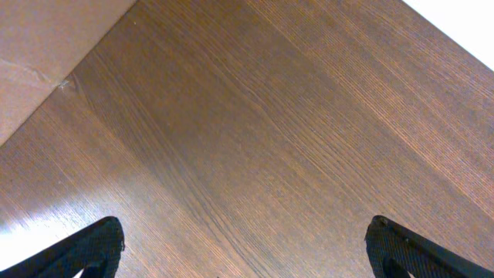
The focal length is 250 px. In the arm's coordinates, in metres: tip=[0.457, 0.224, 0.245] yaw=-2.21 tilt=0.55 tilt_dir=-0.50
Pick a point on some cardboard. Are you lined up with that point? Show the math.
Cardboard: pixel (52, 29)
Spot straight below the gripper: (262, 180)
Error right in the picture ≈ -0.279 m
Error up in the picture ≈ 0.198 m
Picture right, in the arm's axes = (cos(yaw), sin(yaw)) = (cos(-2.21), sin(-2.21)) = (-0.597, -0.803)
Picture up, in the arm's axes = (-sin(yaw), cos(yaw)) = (0.803, -0.597)
Move = error right × picture right + error up × picture up = -0.279 × (-0.597, -0.803) + 0.198 × (0.803, -0.597) = (0.326, 0.106) m
Goal = tip + move = (0.457, 0.224) + (0.326, 0.106) = (0.783, 0.330) m
Length of the move = √(0.326² + 0.106²) = 0.343 m
Lined up (within 0.02 m)? 0.343 ≥ 0.02, so no
